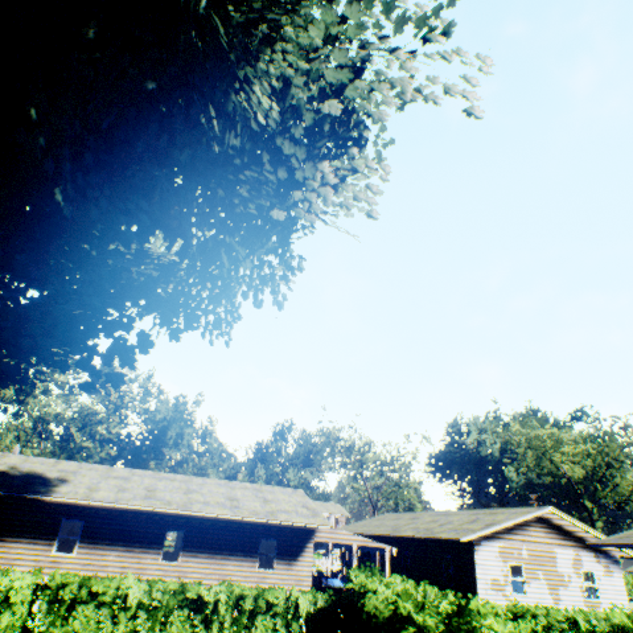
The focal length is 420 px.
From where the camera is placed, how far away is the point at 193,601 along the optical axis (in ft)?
38.8

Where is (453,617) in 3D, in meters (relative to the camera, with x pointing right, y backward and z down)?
(1.93, -5.97, 4.30)

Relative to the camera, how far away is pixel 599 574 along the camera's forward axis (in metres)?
25.4

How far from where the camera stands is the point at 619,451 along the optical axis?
66.9 m

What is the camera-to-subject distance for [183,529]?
21.5 metres

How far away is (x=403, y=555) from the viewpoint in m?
30.0

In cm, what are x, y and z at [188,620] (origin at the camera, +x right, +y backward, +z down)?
(-373, -1168, 876)

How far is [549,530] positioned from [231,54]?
29.8 meters

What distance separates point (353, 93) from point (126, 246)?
8.78 meters

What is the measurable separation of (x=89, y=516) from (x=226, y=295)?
613 inches

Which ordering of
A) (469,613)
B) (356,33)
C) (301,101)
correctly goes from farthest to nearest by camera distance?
1. (301,101)
2. (356,33)
3. (469,613)

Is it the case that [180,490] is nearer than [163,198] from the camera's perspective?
No

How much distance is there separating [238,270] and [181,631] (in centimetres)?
1049

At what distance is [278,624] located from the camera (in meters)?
12.4

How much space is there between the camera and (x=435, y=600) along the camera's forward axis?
8057 millimetres

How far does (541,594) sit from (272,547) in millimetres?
17211

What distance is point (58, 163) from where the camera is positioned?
7.45m

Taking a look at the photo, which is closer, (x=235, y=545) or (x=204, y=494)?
(x=235, y=545)

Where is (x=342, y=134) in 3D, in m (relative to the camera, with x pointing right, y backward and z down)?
(0.67, -11.81, -4.97)

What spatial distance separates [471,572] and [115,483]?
67.0 feet

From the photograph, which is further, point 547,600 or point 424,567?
point 424,567

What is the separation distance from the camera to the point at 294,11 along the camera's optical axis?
18.4 feet

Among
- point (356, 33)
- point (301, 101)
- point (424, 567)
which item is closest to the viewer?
point (356, 33)
